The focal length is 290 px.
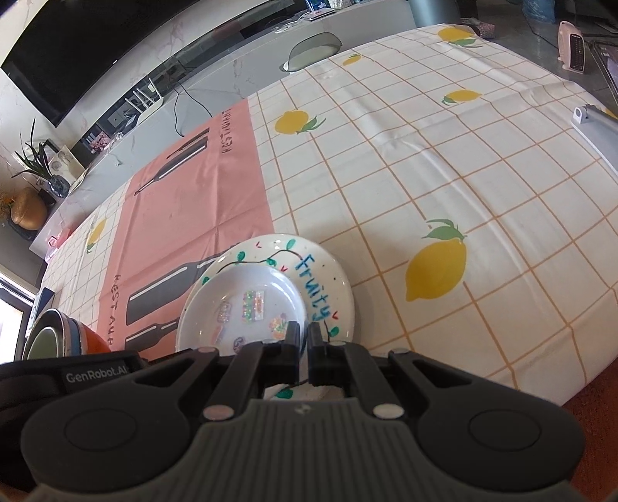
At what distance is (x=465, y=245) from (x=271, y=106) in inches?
13.86

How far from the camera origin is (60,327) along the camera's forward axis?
0.190 meters

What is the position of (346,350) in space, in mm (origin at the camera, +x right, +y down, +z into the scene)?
(14, 30, 92)

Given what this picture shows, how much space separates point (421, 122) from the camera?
25.4 centimetres

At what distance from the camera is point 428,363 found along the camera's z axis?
77mm

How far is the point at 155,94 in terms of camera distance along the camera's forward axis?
1.271m

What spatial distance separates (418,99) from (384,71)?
0.103 metres

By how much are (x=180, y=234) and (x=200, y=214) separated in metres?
0.035

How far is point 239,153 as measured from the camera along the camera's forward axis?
35.9 centimetres

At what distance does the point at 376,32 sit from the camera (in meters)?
1.089

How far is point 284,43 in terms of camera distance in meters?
1.096

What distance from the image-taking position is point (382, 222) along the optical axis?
216 millimetres

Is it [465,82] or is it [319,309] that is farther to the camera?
[465,82]

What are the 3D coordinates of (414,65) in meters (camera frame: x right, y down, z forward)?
(0.155, -0.274, 0.318)

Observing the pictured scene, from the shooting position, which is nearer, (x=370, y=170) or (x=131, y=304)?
(x=370, y=170)

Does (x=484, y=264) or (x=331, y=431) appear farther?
(x=484, y=264)

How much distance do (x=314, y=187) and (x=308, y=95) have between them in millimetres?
203
